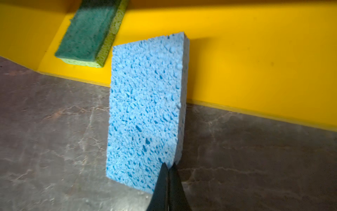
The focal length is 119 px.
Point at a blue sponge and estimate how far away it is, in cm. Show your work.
Pixel: (145, 109)
Edges: (142, 190), (151, 38)
Size in the image = √((151 - 142)² + (190 - 38)²) = 152 px
True size ≈ 11.7 cm
Depth = focal length · true size / size in the image = 119 · 11.7 / 152 = 9.2 cm
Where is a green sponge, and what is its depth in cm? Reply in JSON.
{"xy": [87, 41], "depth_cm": 14.9}
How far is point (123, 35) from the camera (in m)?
0.16
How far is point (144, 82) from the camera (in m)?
0.10
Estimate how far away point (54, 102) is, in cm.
17.8
